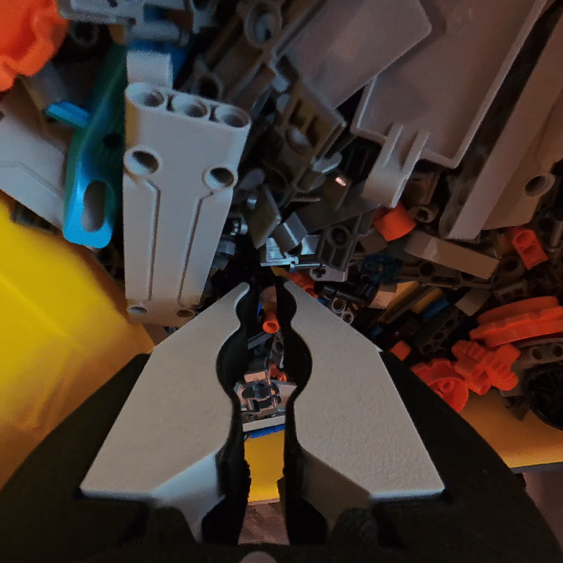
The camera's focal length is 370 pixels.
**Less than 0.037 m from the camera: is that where the spot at pixel 294,426 is?**
no

**Could you estimate how far the spot at pixel 449,478 is from the camera?**
0.064 m or so.

**Could you tell me how far apart the spot at pixel 294,426 and the spot at pixel 482,192 really are?**
I'd say 0.072 m.

